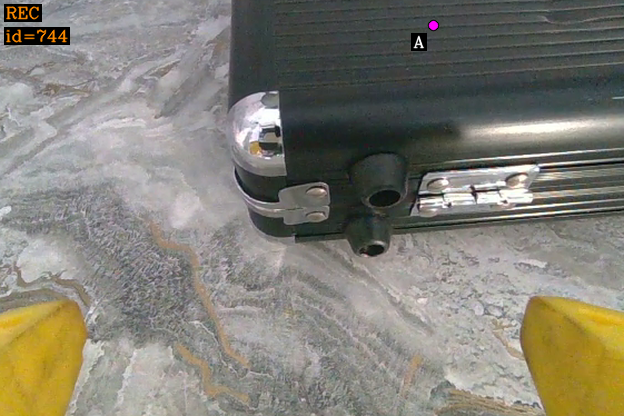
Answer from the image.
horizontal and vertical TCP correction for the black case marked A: 0.036 m right / 0.053 m up
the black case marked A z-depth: 0.119 m
